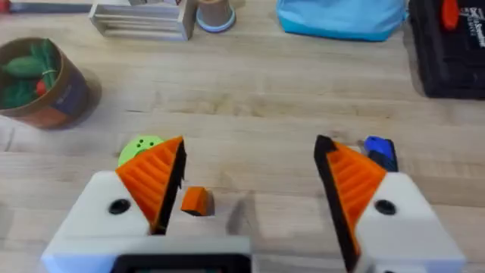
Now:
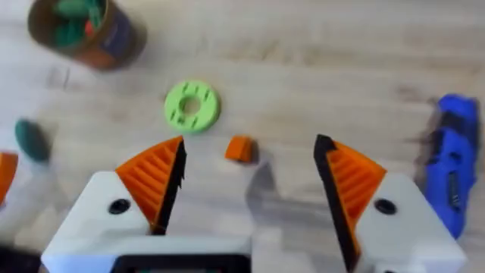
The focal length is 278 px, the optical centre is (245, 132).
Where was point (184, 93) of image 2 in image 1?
[139, 149]
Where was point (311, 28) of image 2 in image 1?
[255, 85]
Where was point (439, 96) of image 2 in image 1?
[363, 138]
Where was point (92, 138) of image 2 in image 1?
[36, 200]
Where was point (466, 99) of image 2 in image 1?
[385, 140]
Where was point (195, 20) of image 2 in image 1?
[149, 79]
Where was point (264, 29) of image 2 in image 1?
[214, 86]
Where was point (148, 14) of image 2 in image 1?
[102, 74]
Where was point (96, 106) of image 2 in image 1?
[43, 166]
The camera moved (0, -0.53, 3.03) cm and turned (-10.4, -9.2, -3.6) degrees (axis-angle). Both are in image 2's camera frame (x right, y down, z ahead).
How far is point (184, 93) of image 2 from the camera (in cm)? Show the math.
In image 1: (139, 149)
Lens distortion: small
Without the rotation = (139, 149) rotated by (10.4, 9.2, 3.6) degrees = (188, 94)
Shift in x = 188 - 184 = 4 px, too small to triangulate
Depth by eye ≈ 44.8 cm
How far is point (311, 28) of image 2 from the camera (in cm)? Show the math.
In image 1: (255, 85)
Lens distortion: small
Without the rotation = (255, 85) rotated by (10.4, 9.2, 3.6) degrees = (307, 31)
Shift in x = 307 - 311 = -4 px, too small to triangulate
Depth by eye ≈ 46.0 cm
